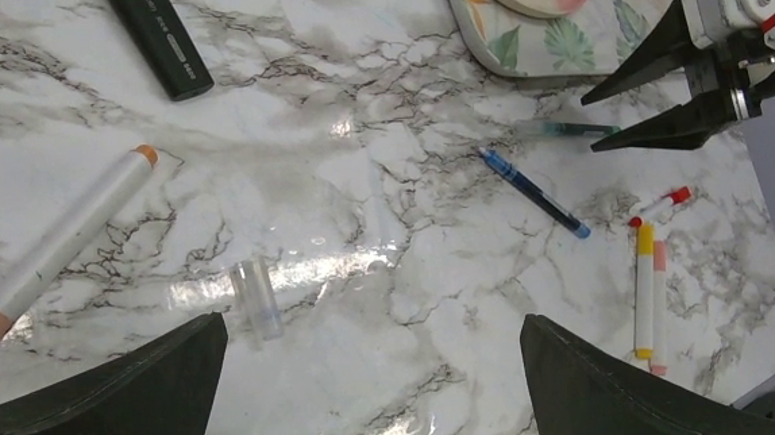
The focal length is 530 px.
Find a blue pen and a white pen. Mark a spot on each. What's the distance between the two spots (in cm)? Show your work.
Blue pen: pixel (497, 164), depth ≈ 37.9 cm
White pen: pixel (35, 269), depth ≈ 20.5 cm
Gap across the image ≈ 22.7 cm
Depth gap = 37.9 - 20.5 = 17.4 cm
Distance = sqrt(gap across the image^2 + depth gap^2) = sqrt(22.7^2 + 17.4^2) = 28.6 cm
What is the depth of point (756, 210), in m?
0.640
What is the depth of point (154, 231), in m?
0.243
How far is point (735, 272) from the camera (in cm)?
56.7
